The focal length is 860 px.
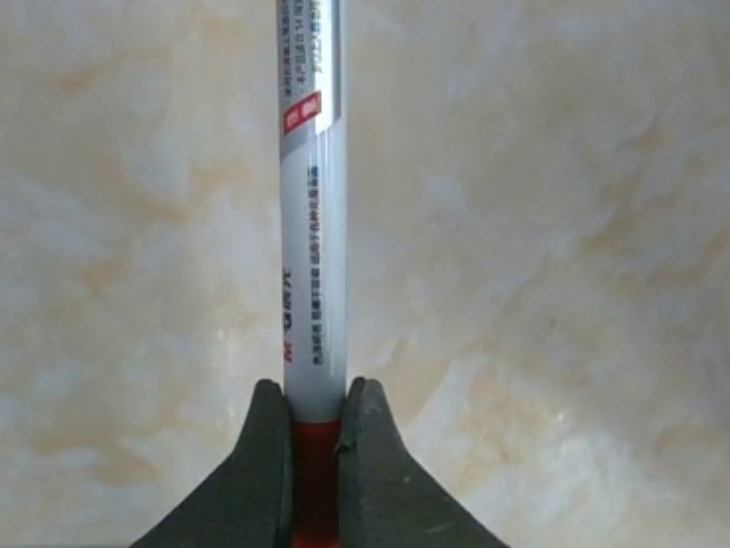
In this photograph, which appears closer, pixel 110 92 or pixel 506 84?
pixel 110 92

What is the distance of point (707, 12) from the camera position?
1.242 feet

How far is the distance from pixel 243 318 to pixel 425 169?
9.4 centimetres

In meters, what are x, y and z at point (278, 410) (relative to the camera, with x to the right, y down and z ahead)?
(-0.013, 0.020, 0.123)

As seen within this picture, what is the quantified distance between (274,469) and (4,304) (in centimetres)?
23.9

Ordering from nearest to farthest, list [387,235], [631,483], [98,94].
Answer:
[98,94] → [387,235] → [631,483]

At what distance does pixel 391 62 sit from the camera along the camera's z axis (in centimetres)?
34.4

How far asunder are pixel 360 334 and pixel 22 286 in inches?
5.07

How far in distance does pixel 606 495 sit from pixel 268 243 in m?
0.179

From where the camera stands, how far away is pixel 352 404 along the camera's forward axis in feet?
0.424

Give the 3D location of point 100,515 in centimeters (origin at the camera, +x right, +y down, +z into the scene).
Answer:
(-10.0, 9.1, 31.6)

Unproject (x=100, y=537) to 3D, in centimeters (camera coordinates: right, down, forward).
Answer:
(-10.0, 9.9, 31.6)

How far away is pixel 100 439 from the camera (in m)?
0.316

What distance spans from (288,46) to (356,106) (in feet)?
0.736

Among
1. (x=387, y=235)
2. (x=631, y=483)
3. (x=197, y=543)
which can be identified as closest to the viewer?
(x=197, y=543)

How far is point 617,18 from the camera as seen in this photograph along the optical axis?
368 millimetres

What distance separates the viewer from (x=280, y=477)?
3.89 inches

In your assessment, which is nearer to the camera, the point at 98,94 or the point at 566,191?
the point at 98,94

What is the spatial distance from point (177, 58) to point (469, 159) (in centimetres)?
12.2

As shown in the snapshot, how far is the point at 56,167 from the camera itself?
1.024 feet

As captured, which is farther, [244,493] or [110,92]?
[110,92]

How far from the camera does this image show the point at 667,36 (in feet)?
1.226

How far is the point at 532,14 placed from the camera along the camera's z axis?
35.9 centimetres
